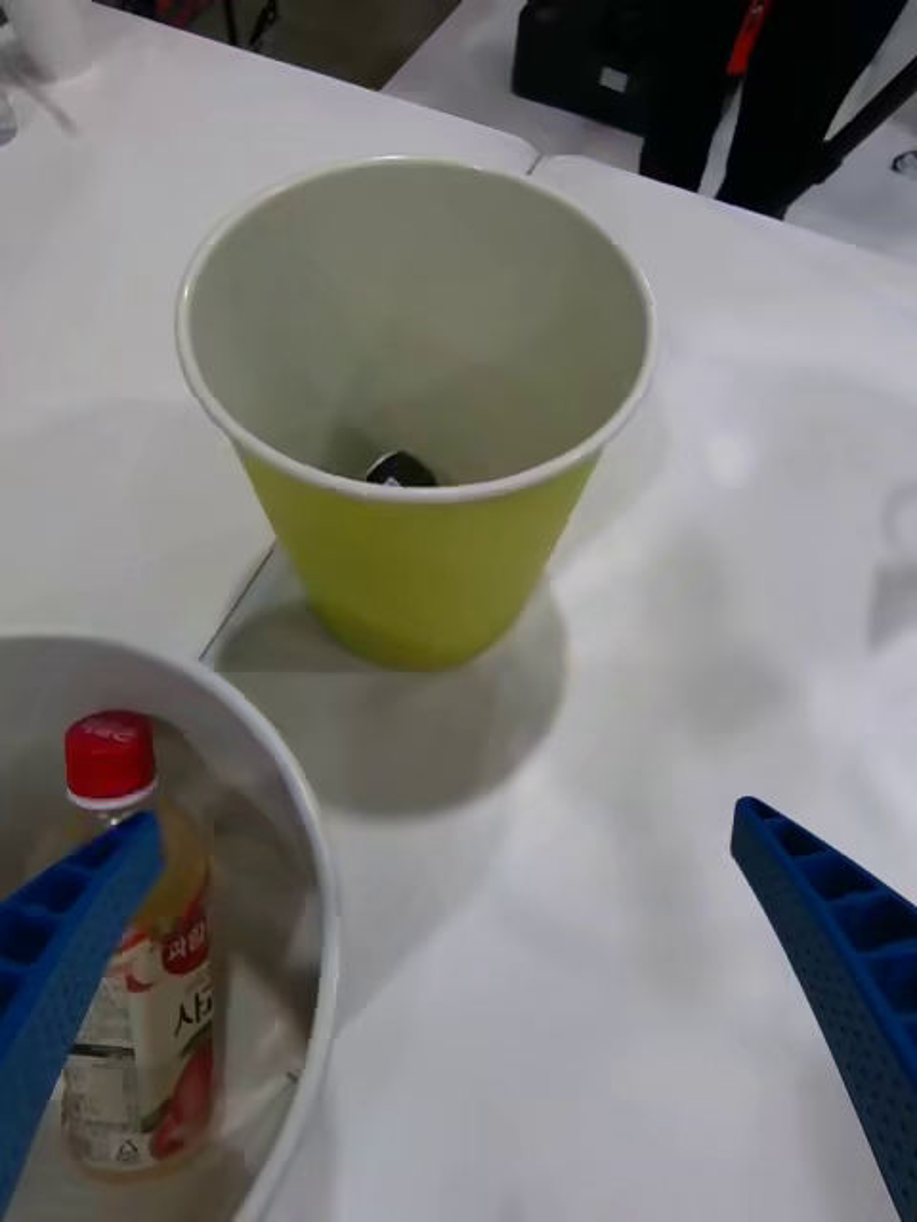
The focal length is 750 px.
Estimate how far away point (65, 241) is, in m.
0.660
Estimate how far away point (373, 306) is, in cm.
42.6
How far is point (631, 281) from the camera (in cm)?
33.9
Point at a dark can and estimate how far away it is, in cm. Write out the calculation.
Pixel: (398, 466)
Opposite edges: (370, 466), (433, 471)
Span in pixels = √((433 - 370)² + (471 - 466)²) = 63 px
Actual span ≈ 4.4 cm
Distance from the camera = focal length · actual span / span in pixels = 750 · 4.4 / 63 = 52.4 cm
